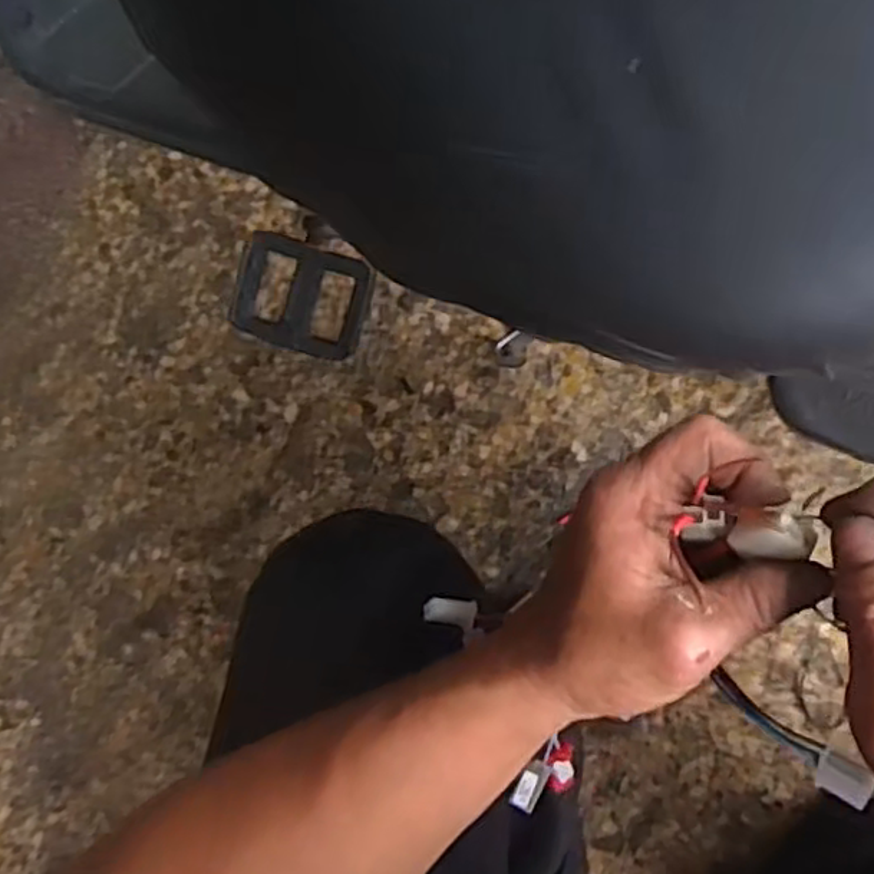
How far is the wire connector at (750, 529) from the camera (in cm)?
31.4
